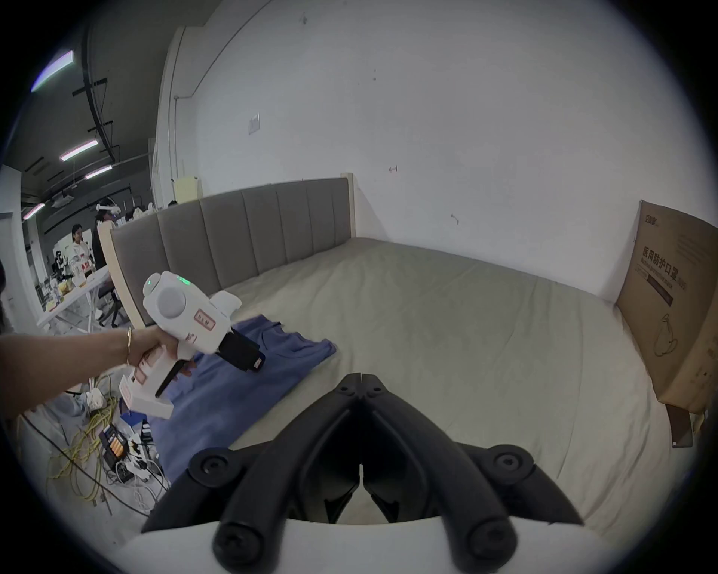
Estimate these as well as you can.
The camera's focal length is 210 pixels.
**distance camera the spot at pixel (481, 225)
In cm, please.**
It's 82.4 cm away.

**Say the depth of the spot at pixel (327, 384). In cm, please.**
That's 34.7 cm.

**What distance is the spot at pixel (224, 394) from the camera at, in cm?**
Somewhere near 29.7 cm.

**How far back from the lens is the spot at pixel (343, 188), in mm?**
Looks like 1123 mm.

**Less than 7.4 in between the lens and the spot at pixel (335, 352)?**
no

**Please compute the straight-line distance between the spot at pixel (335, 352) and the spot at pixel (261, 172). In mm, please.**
1608 mm or so.

